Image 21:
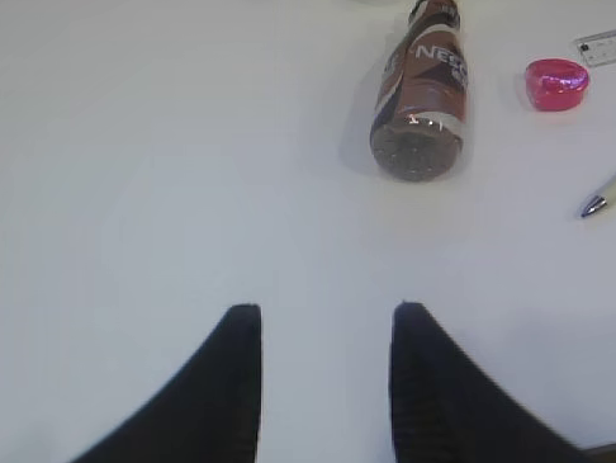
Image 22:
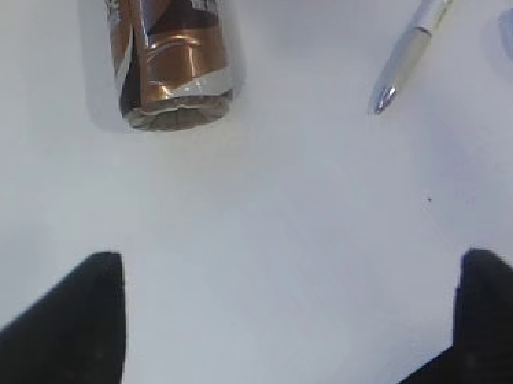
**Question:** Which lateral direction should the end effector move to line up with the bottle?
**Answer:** left

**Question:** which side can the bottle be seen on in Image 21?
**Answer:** right

